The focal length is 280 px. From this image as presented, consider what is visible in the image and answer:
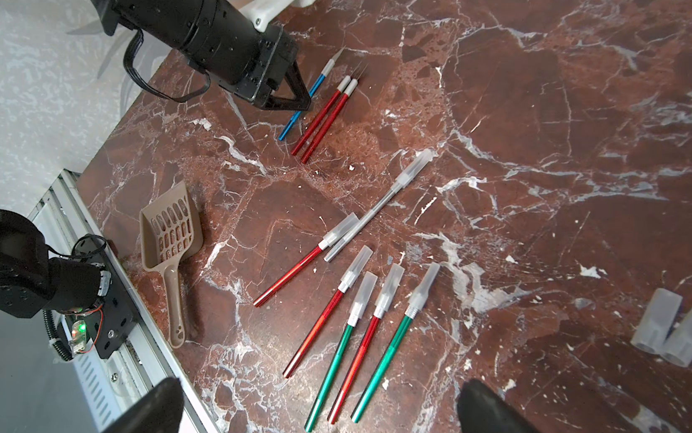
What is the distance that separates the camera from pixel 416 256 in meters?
0.270

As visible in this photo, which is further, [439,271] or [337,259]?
[337,259]

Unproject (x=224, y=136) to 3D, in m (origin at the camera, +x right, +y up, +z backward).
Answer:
(-0.182, 0.110, -0.406)

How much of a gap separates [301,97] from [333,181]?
107mm

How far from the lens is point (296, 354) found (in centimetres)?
26.3

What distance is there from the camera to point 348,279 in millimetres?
271

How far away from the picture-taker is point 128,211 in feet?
1.380

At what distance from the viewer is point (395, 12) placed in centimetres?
37.9

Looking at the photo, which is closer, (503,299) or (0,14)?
(503,299)

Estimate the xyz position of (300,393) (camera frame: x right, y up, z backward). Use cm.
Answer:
(-4.4, -15.5, -25.6)

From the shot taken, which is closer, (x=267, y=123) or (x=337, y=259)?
(x=337, y=259)

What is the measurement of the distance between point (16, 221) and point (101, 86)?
1.123 ft

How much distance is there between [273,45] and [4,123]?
565mm

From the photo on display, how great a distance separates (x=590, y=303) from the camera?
224mm

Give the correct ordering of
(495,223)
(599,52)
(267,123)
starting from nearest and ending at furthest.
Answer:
(495,223) < (599,52) < (267,123)

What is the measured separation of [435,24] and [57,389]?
0.665m

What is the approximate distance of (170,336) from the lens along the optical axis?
297 mm

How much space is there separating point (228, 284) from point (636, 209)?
375 mm

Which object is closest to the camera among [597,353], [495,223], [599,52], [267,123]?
[597,353]

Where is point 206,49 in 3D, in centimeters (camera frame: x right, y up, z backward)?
(-11.9, 13.2, -23.4)

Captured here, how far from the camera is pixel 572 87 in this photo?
0.281 meters

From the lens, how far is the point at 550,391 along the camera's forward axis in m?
0.212
